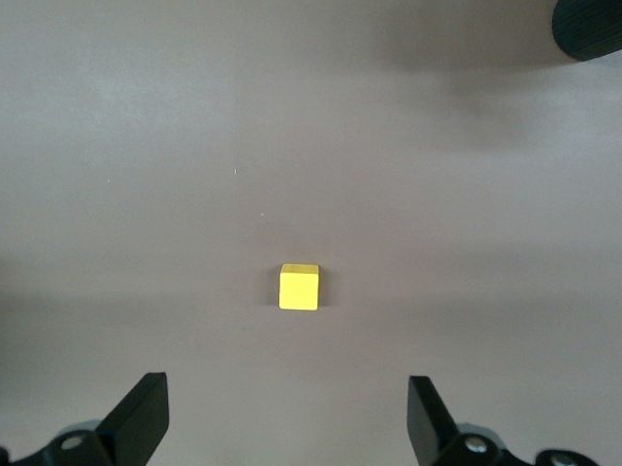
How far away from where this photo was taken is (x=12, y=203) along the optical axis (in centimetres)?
57.1

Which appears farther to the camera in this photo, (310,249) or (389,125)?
(310,249)

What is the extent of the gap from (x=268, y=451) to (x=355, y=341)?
0.230 meters

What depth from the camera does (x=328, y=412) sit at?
619 mm

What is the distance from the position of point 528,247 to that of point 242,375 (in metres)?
0.452

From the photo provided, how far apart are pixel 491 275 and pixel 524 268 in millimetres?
47

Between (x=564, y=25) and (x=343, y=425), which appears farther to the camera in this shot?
(x=343, y=425)

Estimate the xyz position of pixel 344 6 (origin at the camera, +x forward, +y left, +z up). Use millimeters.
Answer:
(511, -42, 283)

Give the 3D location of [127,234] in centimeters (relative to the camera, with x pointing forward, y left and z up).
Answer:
(57.5, 25.7, -0.2)

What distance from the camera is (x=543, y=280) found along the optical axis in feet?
1.871

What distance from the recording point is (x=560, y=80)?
1.706 feet

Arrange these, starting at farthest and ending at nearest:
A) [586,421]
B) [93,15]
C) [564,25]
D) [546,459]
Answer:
1. [586,421]
2. [93,15]
3. [564,25]
4. [546,459]

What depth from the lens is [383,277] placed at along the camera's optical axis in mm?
576

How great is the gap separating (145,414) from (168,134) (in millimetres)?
478

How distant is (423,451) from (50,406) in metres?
0.698

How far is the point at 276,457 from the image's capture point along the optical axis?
0.637 meters

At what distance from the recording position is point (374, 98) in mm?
531

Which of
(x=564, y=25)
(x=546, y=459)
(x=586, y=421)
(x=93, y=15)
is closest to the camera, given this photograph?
(x=546, y=459)

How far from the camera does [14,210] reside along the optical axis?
1.881 feet

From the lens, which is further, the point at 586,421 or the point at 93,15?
the point at 586,421

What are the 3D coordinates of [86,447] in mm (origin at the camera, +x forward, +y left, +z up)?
(105, 58, -56)

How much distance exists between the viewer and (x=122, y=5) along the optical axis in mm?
519

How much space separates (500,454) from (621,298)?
61.8 centimetres
